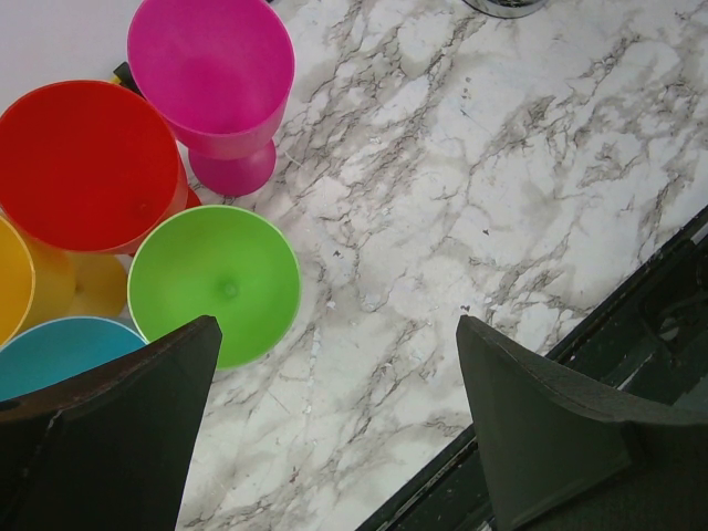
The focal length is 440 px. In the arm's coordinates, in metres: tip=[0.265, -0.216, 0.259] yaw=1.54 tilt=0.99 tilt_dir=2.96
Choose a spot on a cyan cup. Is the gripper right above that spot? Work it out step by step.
Cyan cup: at (60, 349)
Spot straight below the gripper: (288, 320)
Error right in the picture ≈ -0.130 m
Error up in the picture ≈ -0.014 m
Picture right, in the arm's axes = (cos(yaw), sin(yaw)) = (cos(1.54), sin(1.54)) = (0.031, 1.000)
Picture up, in the arm's axes = (-sin(yaw), cos(yaw)) = (-1.000, 0.031)
Move = error right × picture right + error up × picture up = -0.130 × (0.031, 1.000) + (-0.014) × (-1.000, 0.031) = (0.010, -0.130) m
Target = tip + move = (0.265, -0.216) + (0.010, -0.130) = (0.275, -0.346) m
Length of the move = √(0.010² + (-0.130)²) = 0.130 m
Lined up (within 0.02 m)? 0.130 ≥ 0.02, so no
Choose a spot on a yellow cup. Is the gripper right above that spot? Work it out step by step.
Yellow cup: at (38, 276)
Spot straight below the gripper: (288, 320)
Error right in the picture ≈ -0.129 m
Error up in the picture ≈ 0.022 m
Picture right, in the arm's axes = (cos(yaw), sin(yaw)) = (cos(1.54), sin(1.54)) = (0.031, 1.000)
Picture up, in the arm's axes = (-sin(yaw), cos(yaw)) = (-1.000, 0.031)
Move = error right × picture right + error up × picture up = -0.129 × (0.031, 1.000) + 0.022 × (-1.000, 0.031) = (-0.026, -0.128) m
Target = tip + move = (0.265, -0.216) + (-0.026, -0.128) = (0.239, -0.344) m
Length of the move = √((-0.026)² + (-0.128)²) = 0.131 m
Lined up (within 0.02 m)? 0.131 ≥ 0.02, so no
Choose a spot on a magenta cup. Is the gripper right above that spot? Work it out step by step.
Magenta cup: at (212, 61)
Spot straight below the gripper: (288, 320)
Error right in the picture ≈ -0.058 m
Error up in the picture ≈ 0.165 m
Picture right, in the arm's axes = (cos(yaw), sin(yaw)) = (cos(1.54), sin(1.54)) = (0.031, 1.000)
Picture up, in the arm's axes = (-sin(yaw), cos(yaw)) = (-1.000, 0.031)
Move = error right × picture right + error up × picture up = -0.058 × (0.031, 1.000) + 0.165 × (-1.000, 0.031) = (-0.167, -0.053) m
Target = tip + move = (0.265, -0.216) + (-0.167, -0.053) = (0.098, -0.269) m
Length of the move = √((-0.167)² + (-0.053)²) = 0.175 m
Lined up (within 0.02 m)? 0.175 ≥ 0.02, so no
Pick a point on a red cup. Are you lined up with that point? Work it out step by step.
Red cup: at (94, 176)
Spot straight below the gripper: (288, 320)
Error right in the picture ≈ -0.124 m
Error up in the picture ≈ 0.085 m
Picture right, in the arm's axes = (cos(yaw), sin(yaw)) = (cos(1.54), sin(1.54)) = (0.031, 1.000)
Picture up, in the arm's axes = (-sin(yaw), cos(yaw)) = (-1.000, 0.031)
Move = error right × picture right + error up × picture up = -0.124 × (0.031, 1.000) + 0.085 × (-1.000, 0.031) = (-0.089, -0.121) m
Target = tip + move = (0.265, -0.216) + (-0.089, -0.121) = (0.176, -0.337) m
Length of the move = √((-0.089)² + (-0.121)²) = 0.150 m
Lined up (within 0.02 m)? 0.150 ≥ 0.02, so no
